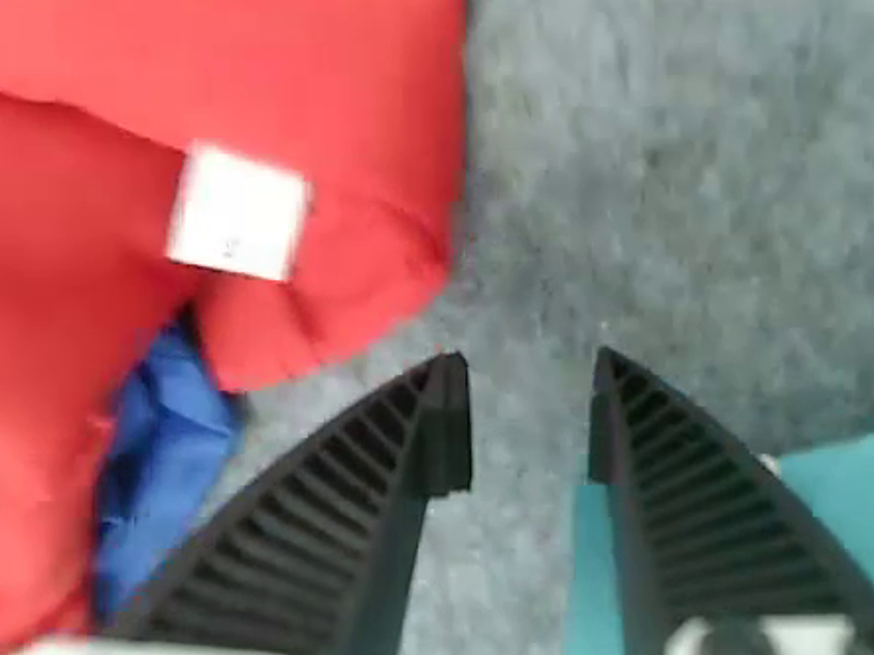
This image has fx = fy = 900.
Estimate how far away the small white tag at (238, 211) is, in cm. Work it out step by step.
Actual size ≈ 2.0 cm
Edges: (224, 271), (251, 160)
Apparent size = √((251 - 224)² + (271 - 160)²) = 114 px
Distance = focal length · actual size / apparent size = 900 · 2.0 / 114 = 15.8 cm
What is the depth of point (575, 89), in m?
0.16
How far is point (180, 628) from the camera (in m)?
0.08
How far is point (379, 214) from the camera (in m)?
0.16
